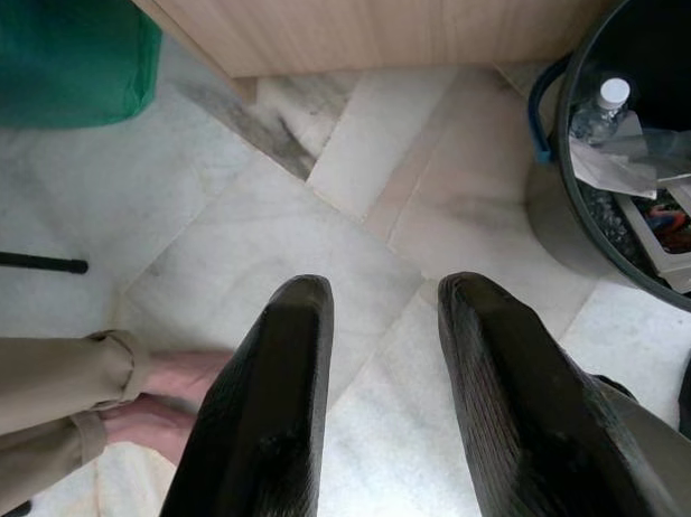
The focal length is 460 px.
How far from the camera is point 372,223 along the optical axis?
0.678 metres

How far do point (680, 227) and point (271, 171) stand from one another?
53.5cm

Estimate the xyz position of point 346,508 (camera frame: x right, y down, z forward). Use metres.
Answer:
(0.002, 0.354, 0.641)

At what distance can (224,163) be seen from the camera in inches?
28.93

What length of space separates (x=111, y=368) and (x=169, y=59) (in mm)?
526

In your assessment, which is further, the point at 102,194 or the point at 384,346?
the point at 102,194

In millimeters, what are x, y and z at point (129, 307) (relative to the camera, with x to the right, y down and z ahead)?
(-359, 81, 757)

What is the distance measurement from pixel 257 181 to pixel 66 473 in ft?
1.562

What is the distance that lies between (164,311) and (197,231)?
0.142 meters

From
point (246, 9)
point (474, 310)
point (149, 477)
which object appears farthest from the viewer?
point (149, 477)

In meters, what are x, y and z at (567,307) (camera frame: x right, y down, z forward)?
(0.303, 0.067, 0.613)

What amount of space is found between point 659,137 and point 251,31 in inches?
19.29

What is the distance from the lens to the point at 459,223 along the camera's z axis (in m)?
0.654

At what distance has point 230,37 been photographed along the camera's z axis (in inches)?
20.73

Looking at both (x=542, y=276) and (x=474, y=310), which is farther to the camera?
(x=542, y=276)

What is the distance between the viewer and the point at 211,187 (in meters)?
0.738

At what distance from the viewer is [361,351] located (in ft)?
2.166

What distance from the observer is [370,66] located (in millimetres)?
605

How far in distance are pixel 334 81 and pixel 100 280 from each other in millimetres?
515

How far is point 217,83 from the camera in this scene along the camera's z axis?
2.455 feet

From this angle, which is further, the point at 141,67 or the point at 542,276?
the point at 141,67

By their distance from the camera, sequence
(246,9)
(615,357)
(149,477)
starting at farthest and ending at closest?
(149,477) > (615,357) > (246,9)

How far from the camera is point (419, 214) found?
0.666m
